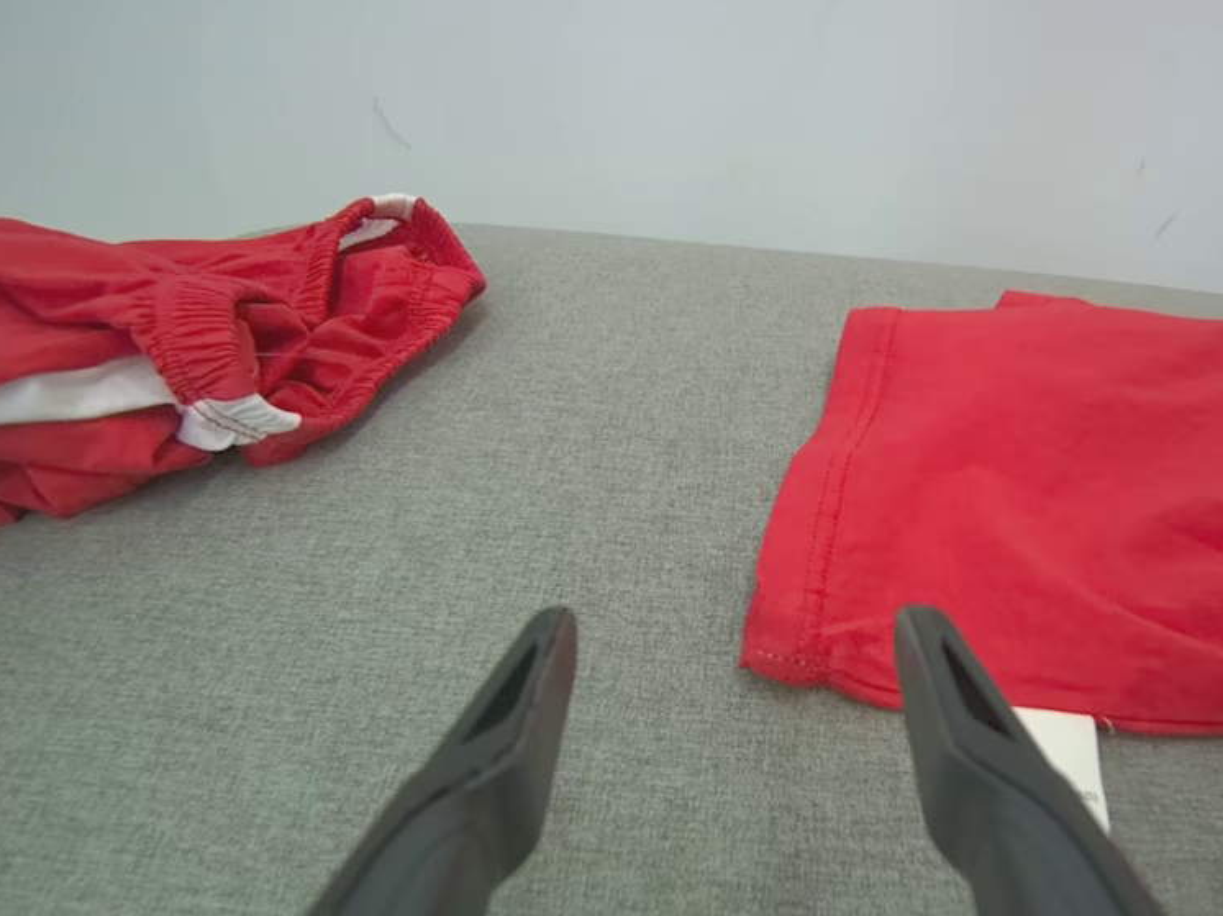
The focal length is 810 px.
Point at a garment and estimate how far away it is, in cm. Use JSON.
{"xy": [38, 364], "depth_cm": 19.0}
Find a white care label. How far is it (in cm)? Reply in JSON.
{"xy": [1072, 728], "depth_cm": 17.3}
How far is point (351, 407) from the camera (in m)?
0.243
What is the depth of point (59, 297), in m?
0.205
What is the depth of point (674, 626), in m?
0.197
